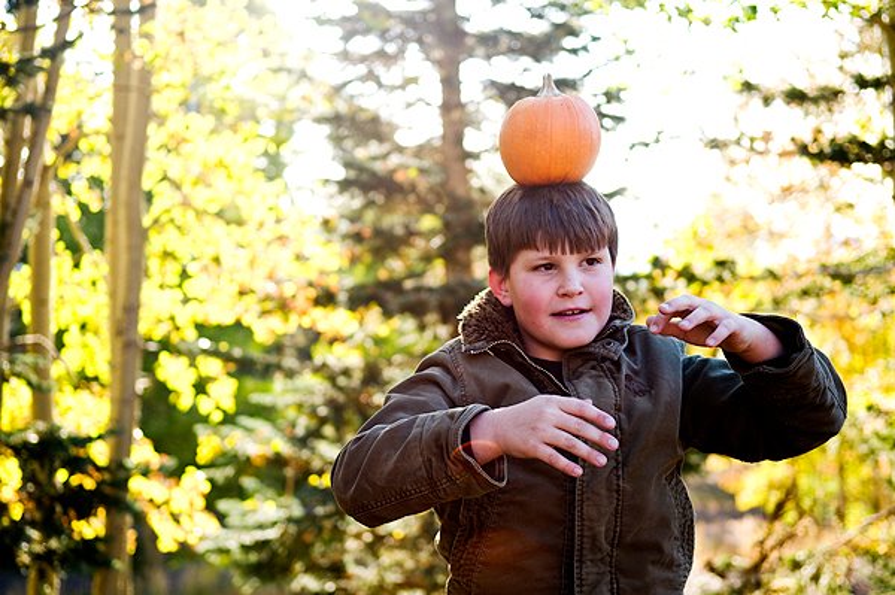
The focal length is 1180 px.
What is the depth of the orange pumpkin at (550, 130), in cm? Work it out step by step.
Endpoints: (549, 74), (549, 184)
True span ≈ 23.4 cm
Apparent span = 184 − 74 = 110 px
Depth = focal length × true span ÷ apparent span = 1180 × 23.4 ÷ 110 = 251.0 cm
